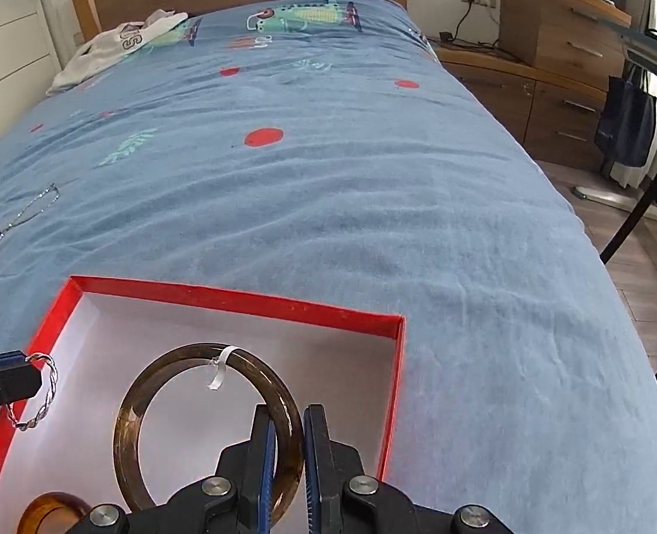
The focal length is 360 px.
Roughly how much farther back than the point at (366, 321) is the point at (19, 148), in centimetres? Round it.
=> roughly 39 centimeters
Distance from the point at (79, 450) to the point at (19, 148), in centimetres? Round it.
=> roughly 77 centimeters
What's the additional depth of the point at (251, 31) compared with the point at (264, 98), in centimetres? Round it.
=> roughly 50 centimeters
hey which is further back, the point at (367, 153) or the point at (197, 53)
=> the point at (197, 53)
